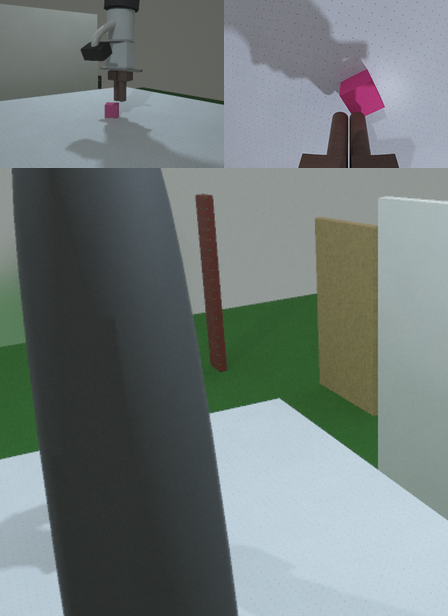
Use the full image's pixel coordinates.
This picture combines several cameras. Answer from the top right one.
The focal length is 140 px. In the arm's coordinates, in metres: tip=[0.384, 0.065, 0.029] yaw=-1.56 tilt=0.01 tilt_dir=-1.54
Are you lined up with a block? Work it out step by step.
Block: pixel (360, 94)
Going straight down, the gripper lands at: (348, 100)
Gap right in the image ~ 0.009 m
Gap up in the image ~ 0.020 m
Image right, in the arm's axes = (cos(yaw), sin(yaw)) = (cos(-1.56), sin(-1.56)) = (0.011, -1.000)
Image up, in the arm's axes = (-sin(yaw), cos(yaw)) = (1.000, 0.011)
Move = gap right * image right + gap up * image up = 0.009 * (0.011, -1.000) + 0.020 * (1.000, 0.011) = (0.020, -0.009) m
New position = tip + move = (0.384, 0.065) + (0.020, -0.009) = (0.404, 0.056) m
Distance to move = sqrt(0.020**2 + (-0.009)**2) = 0.022 m
Lined up (within 0.02 m)? 0.022 >= 0.02, so no
